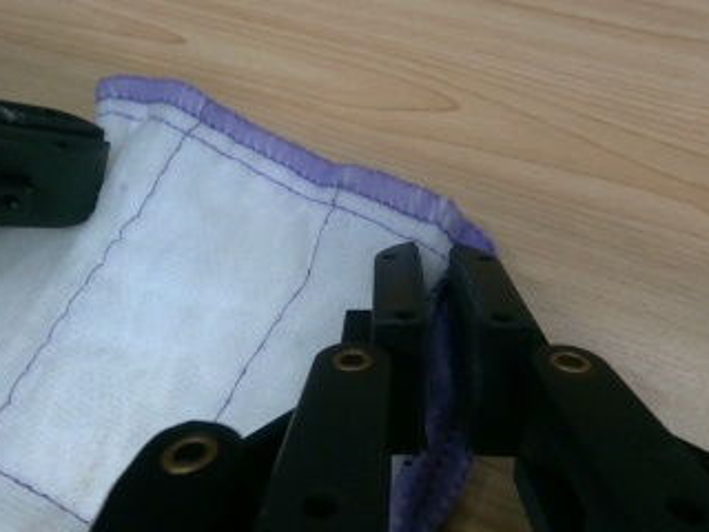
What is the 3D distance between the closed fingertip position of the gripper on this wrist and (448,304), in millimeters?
20

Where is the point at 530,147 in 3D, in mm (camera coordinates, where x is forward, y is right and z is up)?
(131, 49, 33)

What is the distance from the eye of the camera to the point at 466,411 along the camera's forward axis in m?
0.077

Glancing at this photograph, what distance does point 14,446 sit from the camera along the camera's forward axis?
0.296 ft

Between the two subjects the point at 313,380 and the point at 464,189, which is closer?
the point at 313,380

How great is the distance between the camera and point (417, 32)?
15.7 cm

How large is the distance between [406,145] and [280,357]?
74 mm

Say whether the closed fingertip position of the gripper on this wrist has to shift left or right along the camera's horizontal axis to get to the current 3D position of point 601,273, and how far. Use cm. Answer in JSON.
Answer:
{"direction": "right", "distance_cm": 4.4}

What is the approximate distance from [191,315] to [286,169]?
4.1cm

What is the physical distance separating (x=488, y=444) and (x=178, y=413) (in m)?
0.055

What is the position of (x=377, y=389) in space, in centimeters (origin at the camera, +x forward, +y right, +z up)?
(6.4, 0.3, -1.6)

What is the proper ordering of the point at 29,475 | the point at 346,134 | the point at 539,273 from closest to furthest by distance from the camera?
the point at 29,475 < the point at 539,273 < the point at 346,134

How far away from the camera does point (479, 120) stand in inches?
5.40

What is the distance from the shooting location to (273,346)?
0.094 metres

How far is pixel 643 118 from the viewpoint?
0.426ft

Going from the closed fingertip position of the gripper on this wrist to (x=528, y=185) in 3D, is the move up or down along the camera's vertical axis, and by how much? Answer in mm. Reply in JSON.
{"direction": "up", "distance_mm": 28}

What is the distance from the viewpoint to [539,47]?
0.147m

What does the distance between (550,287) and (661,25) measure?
9.9cm

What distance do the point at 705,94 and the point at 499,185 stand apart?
6.7cm

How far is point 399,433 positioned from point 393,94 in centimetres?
10.6

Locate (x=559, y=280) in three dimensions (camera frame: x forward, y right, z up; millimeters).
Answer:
(113, 50, -3)

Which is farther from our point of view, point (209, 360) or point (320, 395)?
point (209, 360)

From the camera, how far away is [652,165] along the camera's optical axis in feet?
0.404

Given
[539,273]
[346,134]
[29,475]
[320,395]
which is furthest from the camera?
[346,134]

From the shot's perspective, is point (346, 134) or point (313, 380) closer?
point (313, 380)

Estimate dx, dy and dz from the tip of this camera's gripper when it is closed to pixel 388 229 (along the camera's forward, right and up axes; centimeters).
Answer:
(-1.1, -0.9, 1.4)

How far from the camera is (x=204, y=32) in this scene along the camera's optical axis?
0.560 feet
